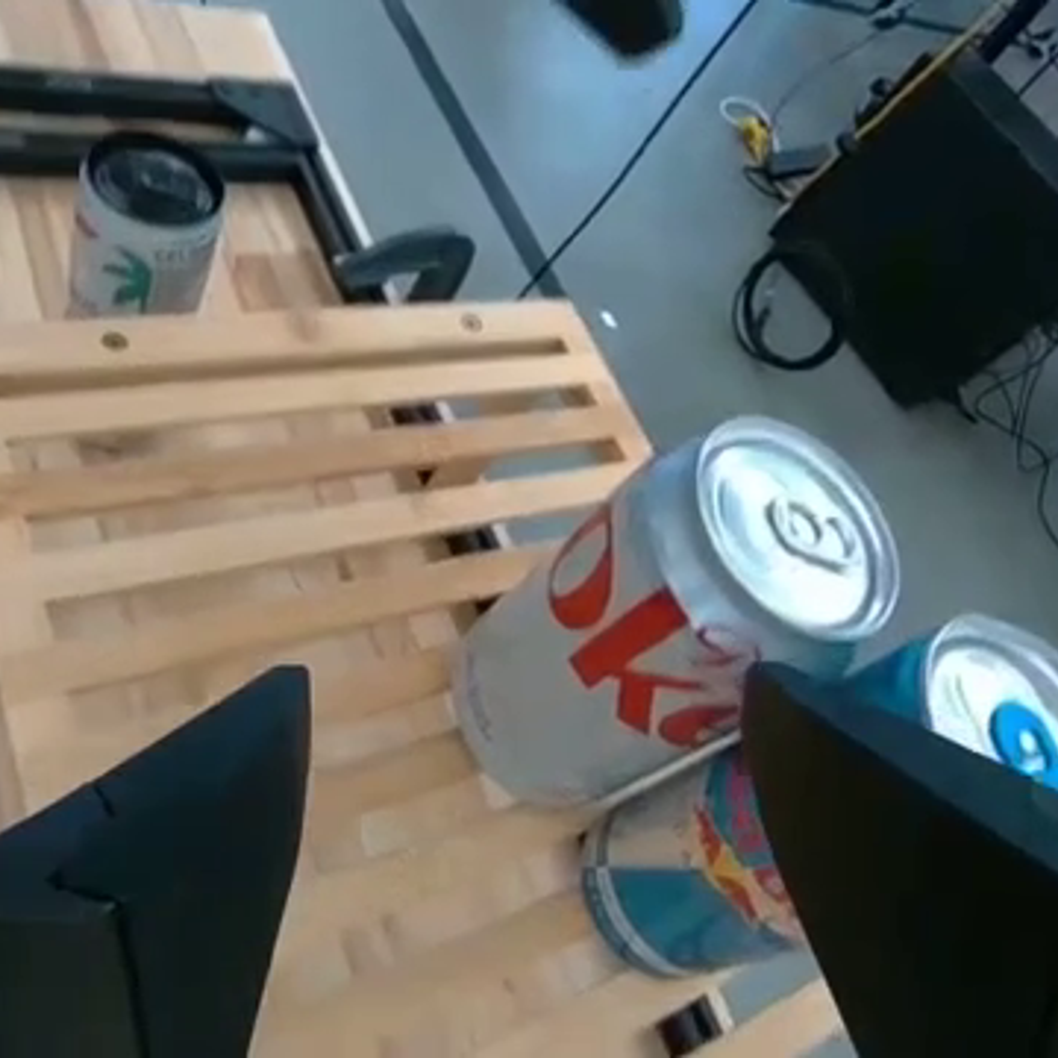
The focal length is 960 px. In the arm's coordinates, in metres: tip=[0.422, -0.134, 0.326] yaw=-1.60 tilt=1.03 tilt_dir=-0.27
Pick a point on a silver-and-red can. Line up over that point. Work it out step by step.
Silver-and-red can: pixel (727, 571)
Spot straight below the gripper: (155, 1056)
Error right in the picture ≈ 0.065 m
Error up in the picture ≈ 0.059 m
Picture right, in the arm's axes = (cos(yaw), sin(yaw)) = (cos(-1.60), sin(-1.60)) = (-0.029, -1.000)
Picture up, in the arm's axes = (-sin(yaw), cos(yaw)) = (1.000, -0.029)
Move = error right × picture right + error up × picture up = 0.065 × (-0.029, -1.000) + 0.059 × (1.000, -0.029) = (0.057, -0.067) m
Goal = tip + move = (0.422, -0.134) + (0.057, -0.067) = (0.479, -0.201) m
Length of the move = √(0.057² + (-0.067)²) = 0.088 m
Lined up already (within 0.02 m)? 0.088 ≥ 0.02, so no
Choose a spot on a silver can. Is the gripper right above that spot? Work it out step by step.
Silver can: pixel (151, 189)
Spot straight below the gripper: (155, 1056)
Error right in the picture ≈ -0.074 m
Error up in the picture ≈ 0.283 m
Picture right, in the arm's axes = (cos(yaw), sin(yaw)) = (cos(-1.60), sin(-1.60)) = (-0.029, -1.000)
Picture up, in the arm's axes = (-sin(yaw), cos(yaw)) = (1.000, -0.029)
Move = error right × picture right + error up × picture up = -0.074 × (-0.029, -1.000) + 0.283 × (1.000, -0.029) = (0.285, 0.066) m
Goal = tip + move = (0.422, -0.134) + (0.285, 0.066) = (0.707, -0.068) m
Length of the move = √(0.285² + 0.066²) = 0.293 m
Lined up (within 0.02 m)? 0.293 ≥ 0.02, so no
